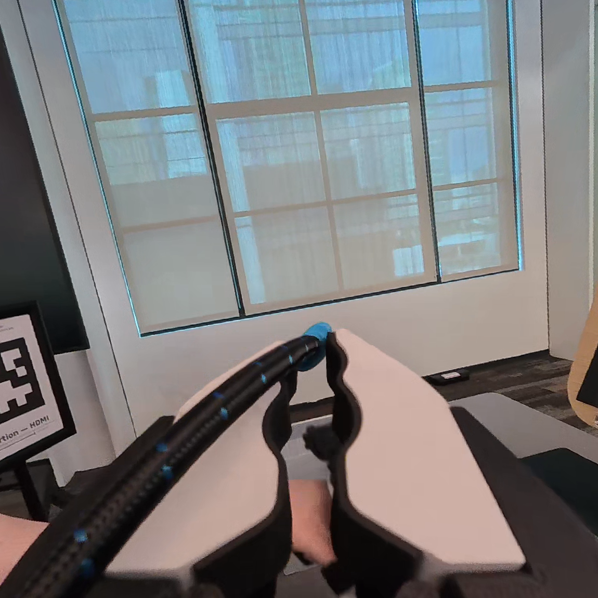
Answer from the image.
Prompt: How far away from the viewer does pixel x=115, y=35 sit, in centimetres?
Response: 290.4

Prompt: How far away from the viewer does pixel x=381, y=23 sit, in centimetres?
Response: 319.5

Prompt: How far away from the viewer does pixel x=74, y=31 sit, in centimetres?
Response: 286.2

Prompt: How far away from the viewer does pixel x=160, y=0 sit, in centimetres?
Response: 293.8

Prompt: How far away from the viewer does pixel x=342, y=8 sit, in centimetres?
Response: 314.1

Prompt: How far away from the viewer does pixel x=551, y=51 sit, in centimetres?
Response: 321.3

